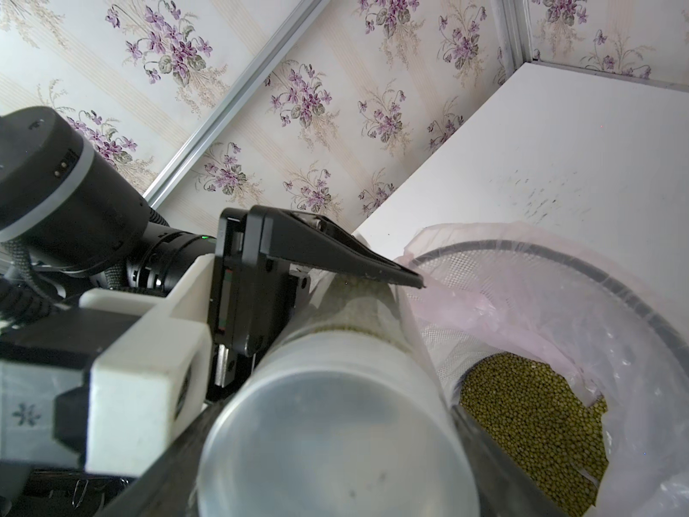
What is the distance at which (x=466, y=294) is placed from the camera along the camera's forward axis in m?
0.293

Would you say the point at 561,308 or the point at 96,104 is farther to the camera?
the point at 96,104

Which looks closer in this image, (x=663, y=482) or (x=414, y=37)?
(x=663, y=482)

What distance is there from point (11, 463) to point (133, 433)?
1.24 inches

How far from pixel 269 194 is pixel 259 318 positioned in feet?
1.853

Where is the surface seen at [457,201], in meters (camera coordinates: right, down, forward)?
(0.232, -0.109, 0.608)

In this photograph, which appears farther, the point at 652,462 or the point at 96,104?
the point at 96,104

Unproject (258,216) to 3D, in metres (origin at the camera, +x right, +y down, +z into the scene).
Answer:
(-0.041, -0.019, 0.137)

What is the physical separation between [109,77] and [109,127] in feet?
0.245

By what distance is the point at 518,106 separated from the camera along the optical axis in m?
0.628

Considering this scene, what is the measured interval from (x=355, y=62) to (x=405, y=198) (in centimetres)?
28.7

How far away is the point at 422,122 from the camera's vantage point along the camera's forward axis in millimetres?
711

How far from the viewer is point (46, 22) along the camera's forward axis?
38.2 cm

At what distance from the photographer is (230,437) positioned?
0.067m

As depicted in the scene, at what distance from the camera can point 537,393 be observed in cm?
37.8

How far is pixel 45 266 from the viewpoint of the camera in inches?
5.33

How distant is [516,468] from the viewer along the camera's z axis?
6.9 centimetres

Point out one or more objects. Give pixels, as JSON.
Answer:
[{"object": "tilted jar", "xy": [363, 309]}]
